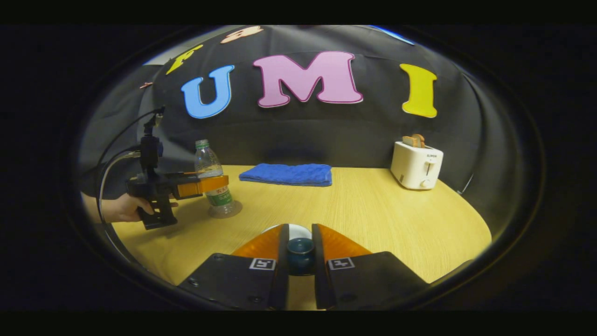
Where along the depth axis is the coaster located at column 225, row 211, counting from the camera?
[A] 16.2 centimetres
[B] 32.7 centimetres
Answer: B
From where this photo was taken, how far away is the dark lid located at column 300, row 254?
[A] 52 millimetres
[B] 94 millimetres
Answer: B
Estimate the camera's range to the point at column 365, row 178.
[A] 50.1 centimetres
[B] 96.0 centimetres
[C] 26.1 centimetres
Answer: A
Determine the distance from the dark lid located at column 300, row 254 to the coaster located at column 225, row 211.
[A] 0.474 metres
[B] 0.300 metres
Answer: B
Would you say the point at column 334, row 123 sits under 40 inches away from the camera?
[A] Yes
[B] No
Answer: A
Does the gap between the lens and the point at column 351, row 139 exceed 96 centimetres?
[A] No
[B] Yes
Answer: A
